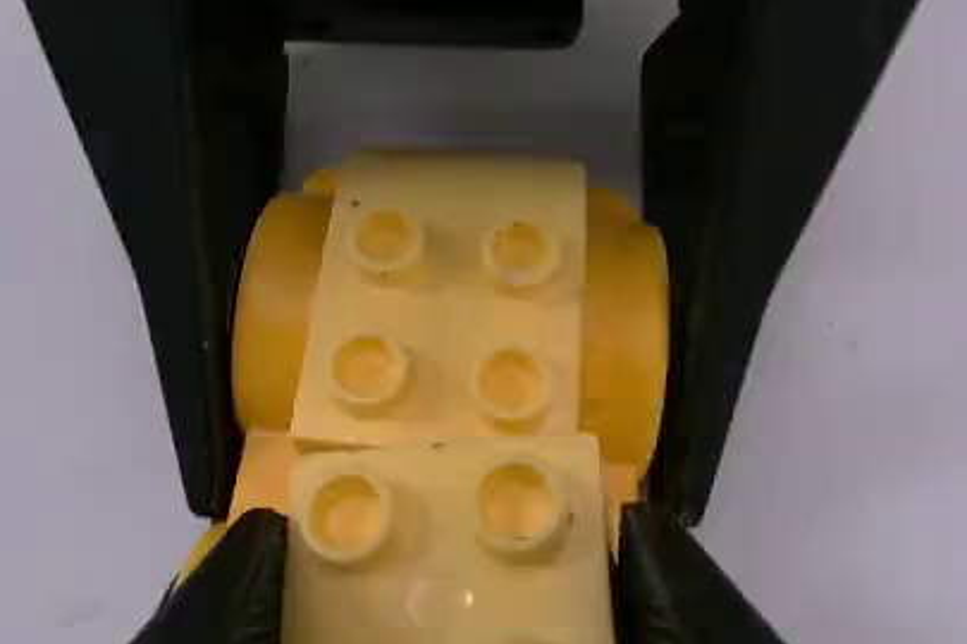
Query: What's the z-distance of the yellow block at pixel x=440, y=604 from the camera?
1) 8.7 cm 2) 16.4 cm
Result: 1)
